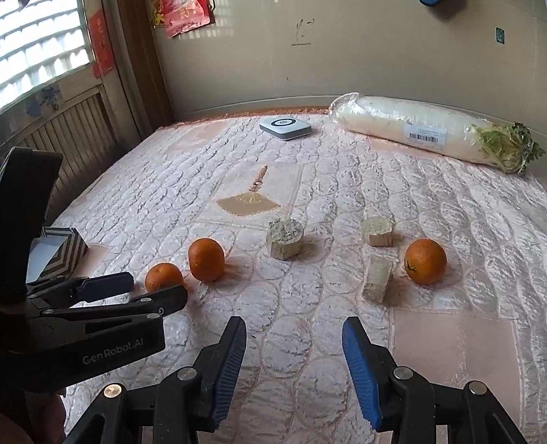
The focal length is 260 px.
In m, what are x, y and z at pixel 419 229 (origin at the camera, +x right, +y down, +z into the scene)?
(0.133, 0.003, 0.209)

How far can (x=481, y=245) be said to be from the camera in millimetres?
181

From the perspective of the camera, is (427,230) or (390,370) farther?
(427,230)

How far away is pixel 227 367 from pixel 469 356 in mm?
150

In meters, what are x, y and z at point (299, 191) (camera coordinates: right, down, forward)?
(0.028, -0.034, 0.283)

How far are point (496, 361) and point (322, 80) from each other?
72.7 cm

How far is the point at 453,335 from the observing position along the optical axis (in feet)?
0.418

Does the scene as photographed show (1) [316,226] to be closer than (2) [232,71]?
Yes

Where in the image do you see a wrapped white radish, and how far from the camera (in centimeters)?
(431, 133), 29.2 centimeters

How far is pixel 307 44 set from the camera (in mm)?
585

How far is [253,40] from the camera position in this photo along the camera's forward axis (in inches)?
23.89

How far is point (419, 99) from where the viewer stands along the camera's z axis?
22.93 inches

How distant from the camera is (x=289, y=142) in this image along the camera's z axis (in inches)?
15.74

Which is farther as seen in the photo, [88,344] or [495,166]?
[495,166]

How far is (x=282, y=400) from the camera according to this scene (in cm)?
12.2

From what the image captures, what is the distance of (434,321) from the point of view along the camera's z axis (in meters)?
0.140

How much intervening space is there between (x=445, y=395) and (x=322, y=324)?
10.6 centimetres

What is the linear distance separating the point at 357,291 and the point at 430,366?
0.076 m
